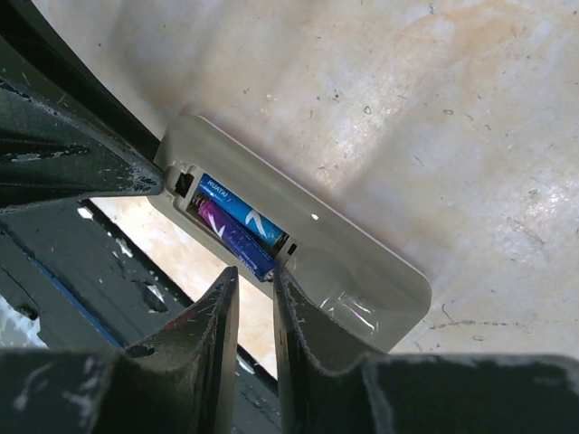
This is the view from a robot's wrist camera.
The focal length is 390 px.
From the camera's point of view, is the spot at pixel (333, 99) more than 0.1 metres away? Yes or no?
yes
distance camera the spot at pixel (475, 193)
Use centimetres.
14.8 centimetres
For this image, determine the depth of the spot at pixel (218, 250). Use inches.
6.8 inches
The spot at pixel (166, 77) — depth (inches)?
7.1 inches
